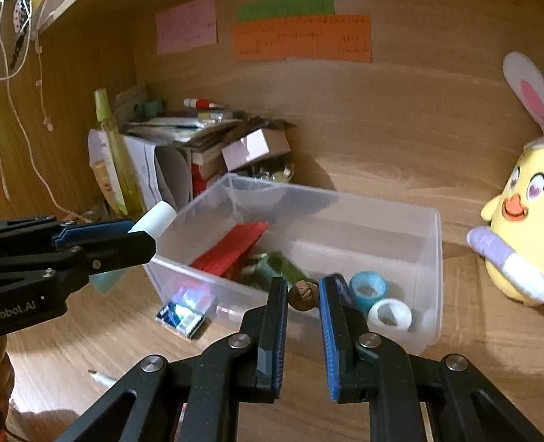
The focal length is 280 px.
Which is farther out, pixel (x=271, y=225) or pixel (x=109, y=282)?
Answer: pixel (x=271, y=225)
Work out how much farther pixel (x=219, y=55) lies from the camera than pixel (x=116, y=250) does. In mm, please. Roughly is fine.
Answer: approximately 256 millimetres
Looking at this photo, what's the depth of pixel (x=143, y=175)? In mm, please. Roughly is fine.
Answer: approximately 375 millimetres
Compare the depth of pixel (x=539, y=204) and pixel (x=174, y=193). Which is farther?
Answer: pixel (x=174, y=193)
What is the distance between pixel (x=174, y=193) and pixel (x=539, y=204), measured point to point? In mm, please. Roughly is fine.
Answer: approximately 436 millimetres
